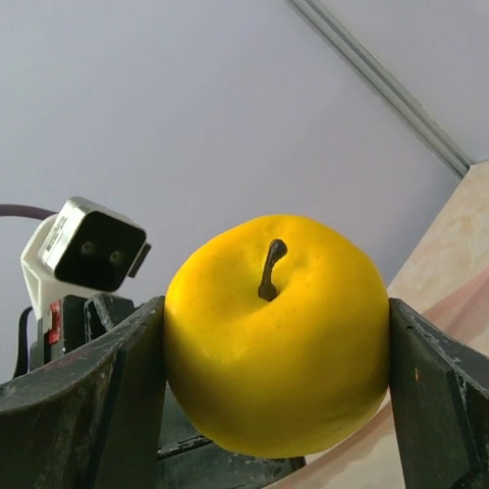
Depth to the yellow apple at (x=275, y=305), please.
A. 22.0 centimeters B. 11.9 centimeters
B
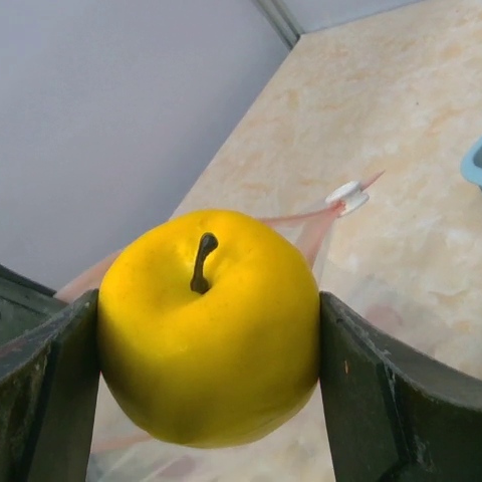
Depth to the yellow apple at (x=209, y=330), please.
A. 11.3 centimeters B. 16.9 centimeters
A
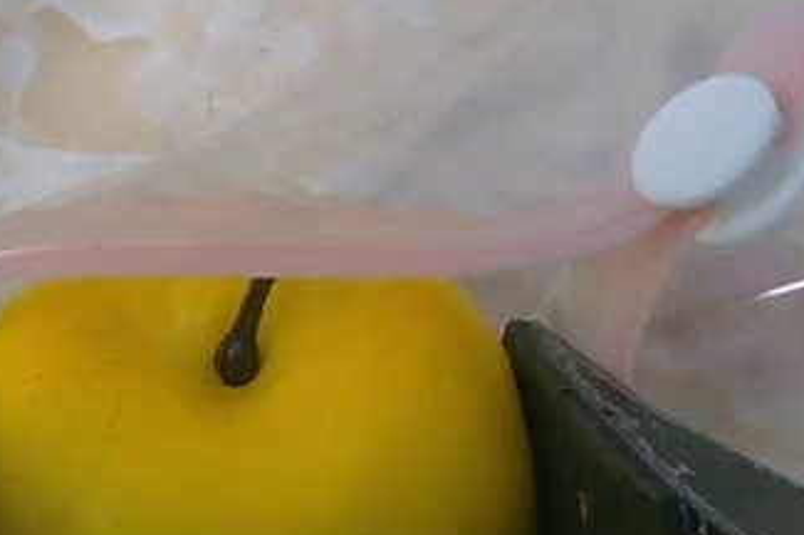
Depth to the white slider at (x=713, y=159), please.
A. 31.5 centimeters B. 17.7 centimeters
B
